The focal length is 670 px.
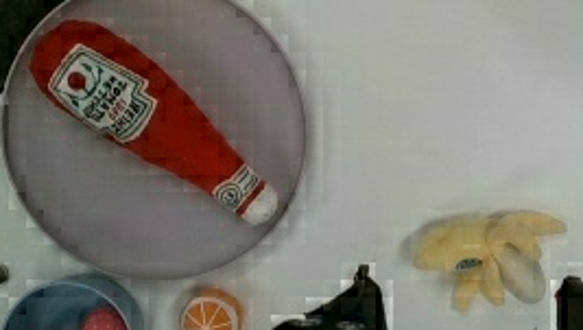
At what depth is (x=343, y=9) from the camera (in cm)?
59.3

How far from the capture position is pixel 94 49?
0.53 meters

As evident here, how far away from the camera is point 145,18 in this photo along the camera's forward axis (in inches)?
23.27

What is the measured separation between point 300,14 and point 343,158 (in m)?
0.13

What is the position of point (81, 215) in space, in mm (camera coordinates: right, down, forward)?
(-181, 44, 601)

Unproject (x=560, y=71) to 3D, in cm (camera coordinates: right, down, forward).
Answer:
(23.4, -8.2, 57.4)

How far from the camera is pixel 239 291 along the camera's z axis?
23.01 inches

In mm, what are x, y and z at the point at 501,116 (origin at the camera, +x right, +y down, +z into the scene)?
(183, -42, 577)

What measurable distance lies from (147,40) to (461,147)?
284mm

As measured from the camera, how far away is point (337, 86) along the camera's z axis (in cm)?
59.2

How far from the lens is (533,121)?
57.4 centimetres

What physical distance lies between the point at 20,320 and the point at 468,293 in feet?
1.20

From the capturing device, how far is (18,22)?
1328 millimetres

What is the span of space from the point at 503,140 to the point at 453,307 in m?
0.15

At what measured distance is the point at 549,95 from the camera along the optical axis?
0.57 metres

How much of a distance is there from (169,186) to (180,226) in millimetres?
36

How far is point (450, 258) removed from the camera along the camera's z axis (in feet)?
1.83

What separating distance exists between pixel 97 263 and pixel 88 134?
0.11 metres
